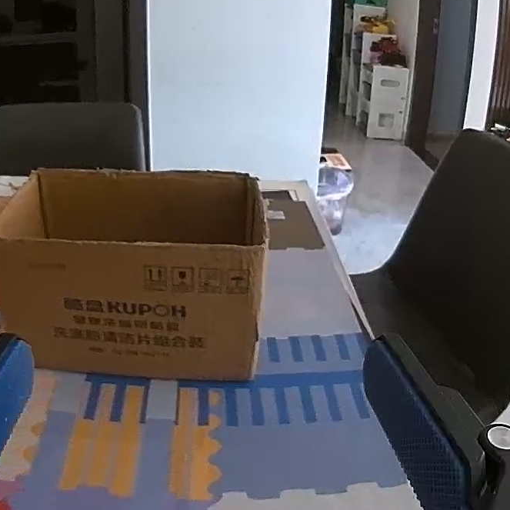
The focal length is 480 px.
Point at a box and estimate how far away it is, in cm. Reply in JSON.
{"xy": [125, 273], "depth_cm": 36.8}
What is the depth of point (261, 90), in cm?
155.7
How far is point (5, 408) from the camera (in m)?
0.094
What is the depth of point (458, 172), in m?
0.809
